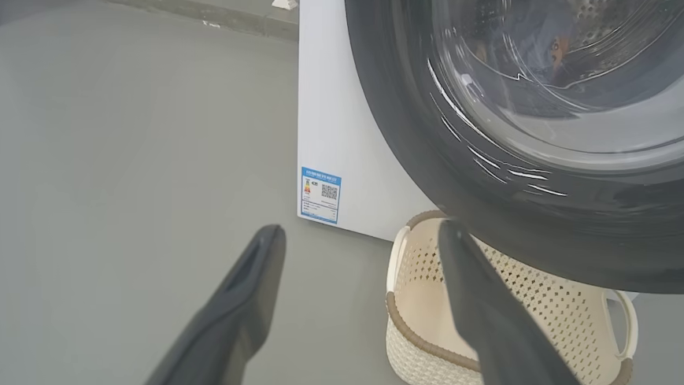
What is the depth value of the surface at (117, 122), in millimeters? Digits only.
842
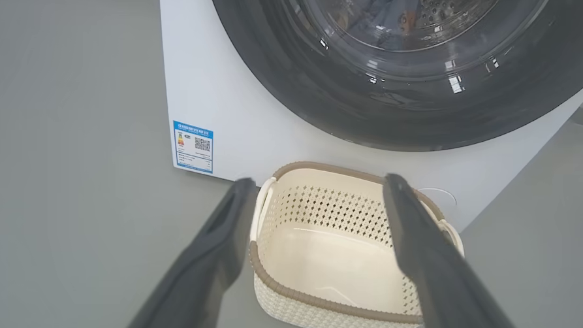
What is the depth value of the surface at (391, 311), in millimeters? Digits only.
508
